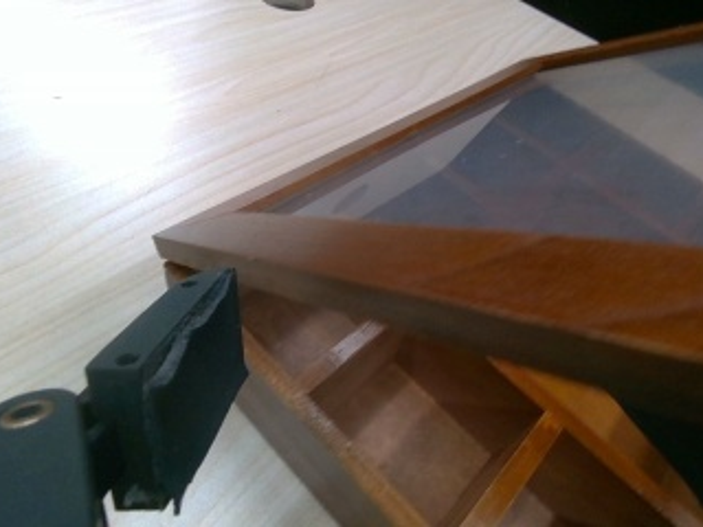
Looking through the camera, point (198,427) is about 7.7cm away.
